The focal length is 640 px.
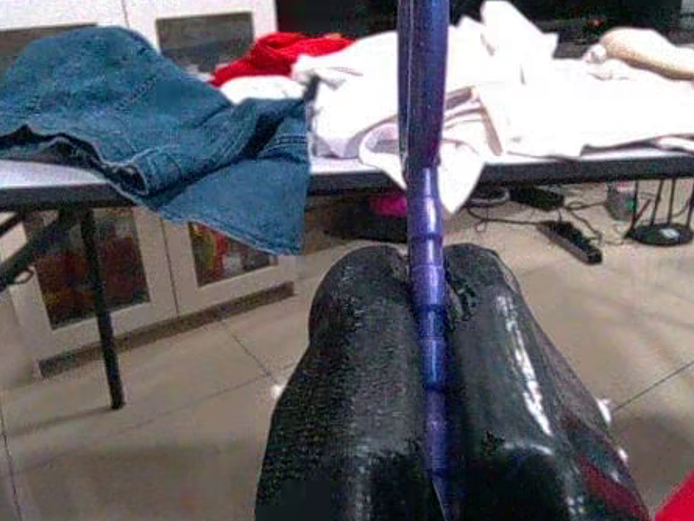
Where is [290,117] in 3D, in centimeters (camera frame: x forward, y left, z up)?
(58.8, 5.3, 13.4)

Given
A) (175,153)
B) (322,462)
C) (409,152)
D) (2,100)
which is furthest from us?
(2,100)

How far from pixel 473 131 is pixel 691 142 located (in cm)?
20.1

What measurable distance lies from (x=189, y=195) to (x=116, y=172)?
0.068 m

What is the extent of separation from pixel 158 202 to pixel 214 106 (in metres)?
0.157

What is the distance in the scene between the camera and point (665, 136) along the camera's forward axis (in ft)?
1.865

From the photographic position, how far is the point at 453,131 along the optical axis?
555 mm

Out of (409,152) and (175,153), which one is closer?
(409,152)

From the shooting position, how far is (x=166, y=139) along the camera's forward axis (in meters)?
0.598

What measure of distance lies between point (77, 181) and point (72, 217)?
656 millimetres

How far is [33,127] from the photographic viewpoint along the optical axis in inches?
24.55

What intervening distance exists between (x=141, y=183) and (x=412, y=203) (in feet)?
1.621

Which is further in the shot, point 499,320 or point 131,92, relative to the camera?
point 131,92

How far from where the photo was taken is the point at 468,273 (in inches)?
3.20

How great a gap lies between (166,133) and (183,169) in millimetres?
94

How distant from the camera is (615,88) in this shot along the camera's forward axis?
2.179 feet

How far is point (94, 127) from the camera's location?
23.56 inches

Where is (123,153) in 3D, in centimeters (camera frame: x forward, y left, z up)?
(56.5, 19.9, 9.6)

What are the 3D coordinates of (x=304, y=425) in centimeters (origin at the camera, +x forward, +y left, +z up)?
(6.4, 0.4, -1.6)

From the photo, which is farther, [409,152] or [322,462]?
[409,152]

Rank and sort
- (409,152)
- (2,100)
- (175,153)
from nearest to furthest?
(409,152) → (175,153) → (2,100)

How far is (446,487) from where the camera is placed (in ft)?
0.227

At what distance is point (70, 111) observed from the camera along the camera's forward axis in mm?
658
